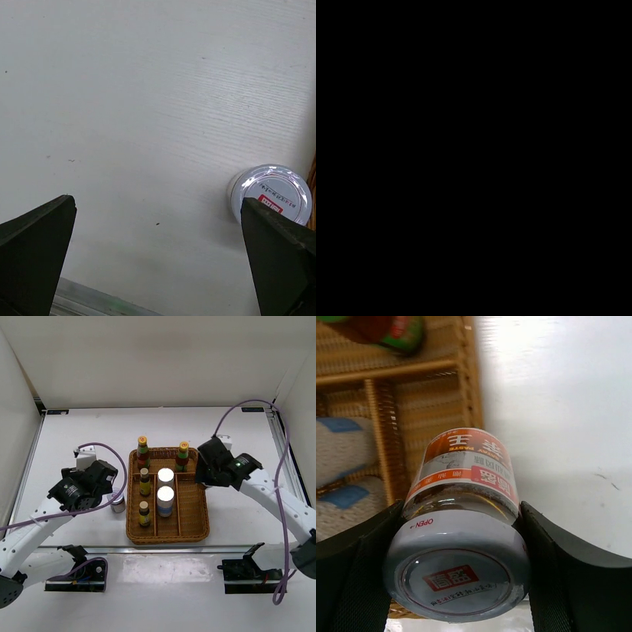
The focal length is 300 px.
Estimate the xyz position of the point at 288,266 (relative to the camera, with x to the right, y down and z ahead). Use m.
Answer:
(0.039, 0.033, 0.087)

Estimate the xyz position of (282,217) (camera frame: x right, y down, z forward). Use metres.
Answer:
(0.047, 0.022, 0.110)

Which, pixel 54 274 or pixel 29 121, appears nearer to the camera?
pixel 54 274

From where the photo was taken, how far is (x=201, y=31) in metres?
0.348

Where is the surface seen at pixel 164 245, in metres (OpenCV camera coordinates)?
(0.007, 0.099, 0.336)

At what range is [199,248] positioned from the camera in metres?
0.329

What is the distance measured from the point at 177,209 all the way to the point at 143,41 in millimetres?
201

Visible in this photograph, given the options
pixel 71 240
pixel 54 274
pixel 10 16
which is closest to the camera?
pixel 54 274

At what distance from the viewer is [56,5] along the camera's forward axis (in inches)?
15.06

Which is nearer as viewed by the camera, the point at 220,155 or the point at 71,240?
the point at 220,155

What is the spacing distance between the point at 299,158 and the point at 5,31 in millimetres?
391

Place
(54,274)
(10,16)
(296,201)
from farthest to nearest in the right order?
(10,16) > (296,201) > (54,274)

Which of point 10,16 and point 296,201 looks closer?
point 296,201

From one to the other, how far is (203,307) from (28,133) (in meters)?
0.292

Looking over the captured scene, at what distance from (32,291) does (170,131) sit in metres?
0.258

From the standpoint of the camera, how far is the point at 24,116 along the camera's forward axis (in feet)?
1.245

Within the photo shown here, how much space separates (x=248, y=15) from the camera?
34.0 cm

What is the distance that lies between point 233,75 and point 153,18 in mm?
116

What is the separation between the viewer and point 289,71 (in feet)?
1.073

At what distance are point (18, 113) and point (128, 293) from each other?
0.843 feet

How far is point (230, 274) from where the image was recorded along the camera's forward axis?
32.1 cm

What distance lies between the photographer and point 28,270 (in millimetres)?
103

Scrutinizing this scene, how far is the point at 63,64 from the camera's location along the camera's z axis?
375 mm
